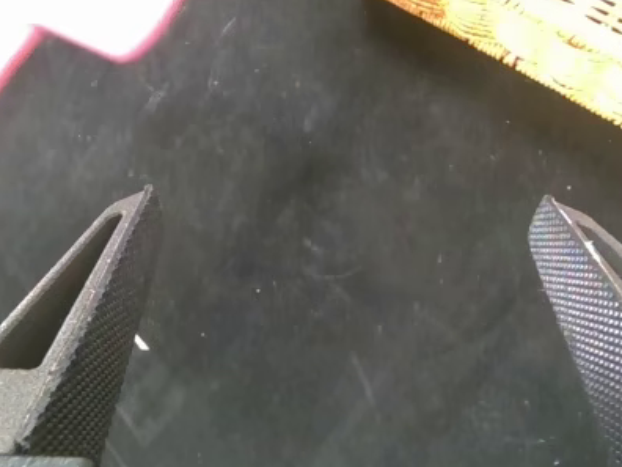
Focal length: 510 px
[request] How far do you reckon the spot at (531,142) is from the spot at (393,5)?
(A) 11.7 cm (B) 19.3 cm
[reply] A
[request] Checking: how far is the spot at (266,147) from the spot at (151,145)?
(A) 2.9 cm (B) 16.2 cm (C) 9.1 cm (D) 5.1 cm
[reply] C
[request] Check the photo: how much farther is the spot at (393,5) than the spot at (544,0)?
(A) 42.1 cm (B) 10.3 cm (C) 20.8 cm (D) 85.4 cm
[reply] B
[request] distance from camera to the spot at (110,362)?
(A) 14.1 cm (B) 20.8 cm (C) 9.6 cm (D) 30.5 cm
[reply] C
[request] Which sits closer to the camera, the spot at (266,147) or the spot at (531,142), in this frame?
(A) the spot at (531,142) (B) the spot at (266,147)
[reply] A
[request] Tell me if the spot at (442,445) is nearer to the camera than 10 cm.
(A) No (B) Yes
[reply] A
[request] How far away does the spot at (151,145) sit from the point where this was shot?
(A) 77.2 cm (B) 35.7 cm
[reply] B
